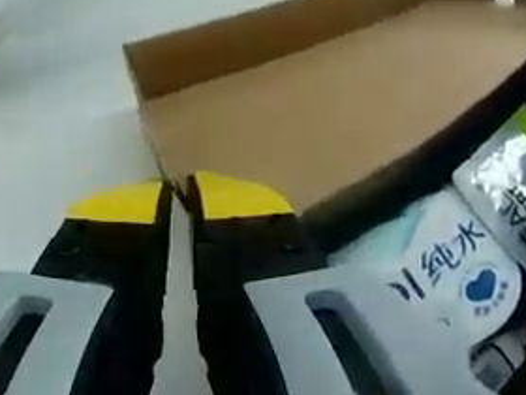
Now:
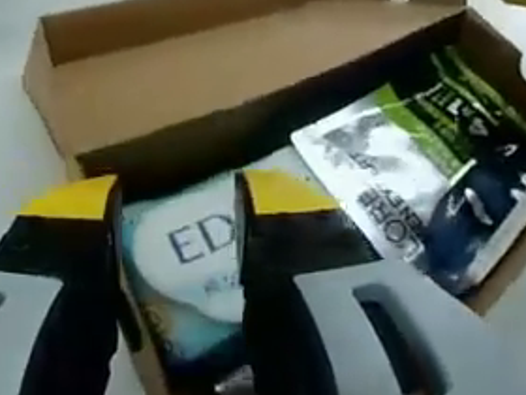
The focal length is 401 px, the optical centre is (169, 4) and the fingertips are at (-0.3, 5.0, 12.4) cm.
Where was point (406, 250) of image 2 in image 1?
out of view
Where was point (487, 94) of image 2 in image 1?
out of view
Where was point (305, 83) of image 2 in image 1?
[461, 119]
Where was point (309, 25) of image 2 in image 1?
[412, 34]
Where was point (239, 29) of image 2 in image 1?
[343, 44]
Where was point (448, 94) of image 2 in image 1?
out of view
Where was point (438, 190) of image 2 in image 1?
out of view
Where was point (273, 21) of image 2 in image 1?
[378, 33]
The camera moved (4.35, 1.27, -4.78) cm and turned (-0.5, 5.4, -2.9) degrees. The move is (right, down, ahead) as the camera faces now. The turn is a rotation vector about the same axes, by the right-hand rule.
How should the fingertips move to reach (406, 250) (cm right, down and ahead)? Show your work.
Same point in image 1: out of view, so can't triangulate
Depth ≈ 13.2 cm
Right of the camera ≈ 10.8 cm
Down from the camera ≈ 11.2 cm
Offset = (right, down, depth) - fingertips = (10.8, 11.2, 13.2) - (-0.3, 5.0, 12.4) = (11.1, 6.2, 0.8) cm
If I closed now, would that point be between the fingertips? no
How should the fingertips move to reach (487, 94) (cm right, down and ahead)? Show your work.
Same point in image 1: out of view, so can't triangulate
Depth ≈ 20.3 cm
Right of the camera ≈ 21.7 cm
Down from the camera ≈ 6.2 cm
Offset = (right, down, depth) - fingertips = (21.7, 6.2, 20.3) - (-0.3, 5.0, 12.4) = (22.0, 1.2, 7.9) cm
If I closed now, would that point be between the fingertips? no
